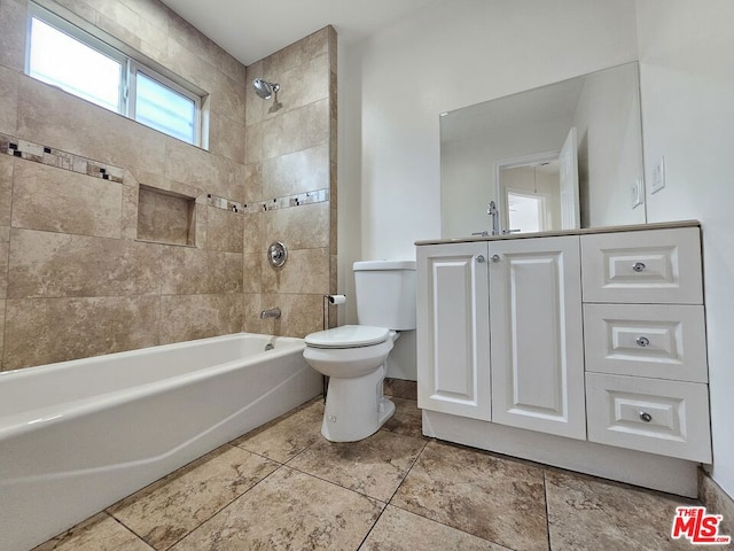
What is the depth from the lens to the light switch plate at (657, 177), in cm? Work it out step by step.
Opposite edges: (663, 156), (652, 193)
Actual size across the view ≈ 15.2 cm
Apparent size = √((663 − 652)² + (193 − 156)²) = 39 px
Focal length ≈ 300 px
Depth = focal length × actual size ÷ apparent size = 300 × 15.2 ÷ 39 = 116.9 cm
